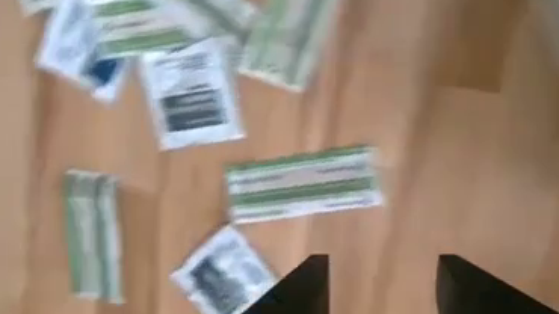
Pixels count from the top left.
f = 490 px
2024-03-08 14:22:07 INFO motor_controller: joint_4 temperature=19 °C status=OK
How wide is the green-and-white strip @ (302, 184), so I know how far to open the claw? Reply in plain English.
The green-and-white strip @ (302, 184) is approximately 1.4 inches in width.
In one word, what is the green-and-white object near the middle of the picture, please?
Packet
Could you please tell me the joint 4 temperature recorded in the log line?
The recorded joint 4 temperature is 19 °C.
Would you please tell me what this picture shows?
A blurry view of several small flat packets scattered on a wooden surface, with two dark gripper tips at the bottom edge.
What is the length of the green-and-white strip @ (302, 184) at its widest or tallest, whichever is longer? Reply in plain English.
At full length, the green-and-white strip @ (302, 184) measures close to 3.5 inches.
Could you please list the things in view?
Green-and-white packets, small white-and-dark packets, wooden surface, black gripper fingers
